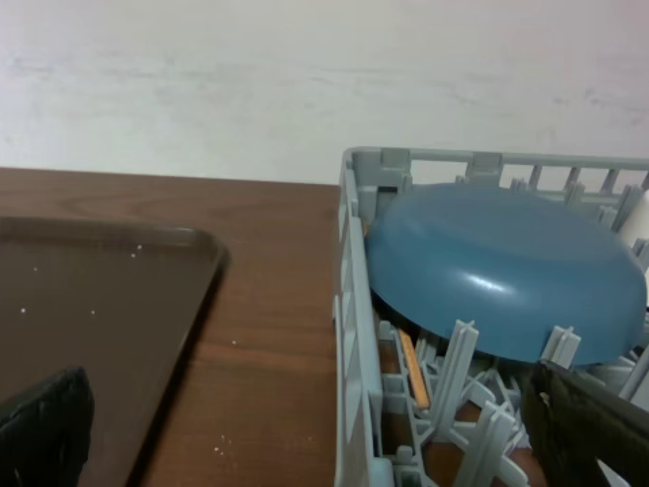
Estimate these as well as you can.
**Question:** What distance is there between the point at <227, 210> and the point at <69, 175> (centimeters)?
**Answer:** 26.2

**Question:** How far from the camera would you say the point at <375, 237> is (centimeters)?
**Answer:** 32.8

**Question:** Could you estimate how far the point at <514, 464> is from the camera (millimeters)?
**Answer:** 244

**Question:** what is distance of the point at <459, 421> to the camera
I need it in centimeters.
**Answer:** 27.2

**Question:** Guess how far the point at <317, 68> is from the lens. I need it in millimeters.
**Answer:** 550

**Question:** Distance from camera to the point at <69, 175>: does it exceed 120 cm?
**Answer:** Nope.

